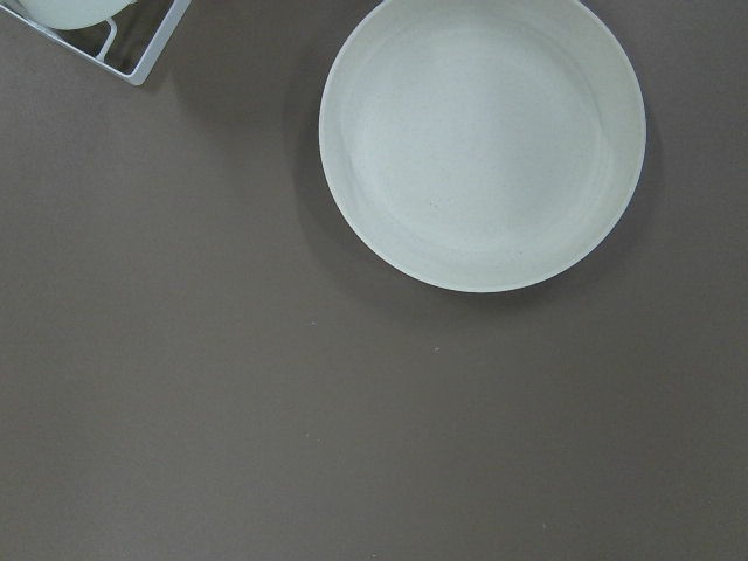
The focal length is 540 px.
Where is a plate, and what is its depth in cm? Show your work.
Position in the image: (484, 122)
Edge pixels: (320, 146), (644, 146)
Span in pixels = 644 − 320 = 324 px
Physical span ≈ 20.0 cm
Distance from the camera = focal length × physical span ÷ span in pixels = 540 × 20.0 ÷ 324 = 33.3 cm
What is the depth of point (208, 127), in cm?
36.4
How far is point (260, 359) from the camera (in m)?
0.36
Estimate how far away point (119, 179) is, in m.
0.36
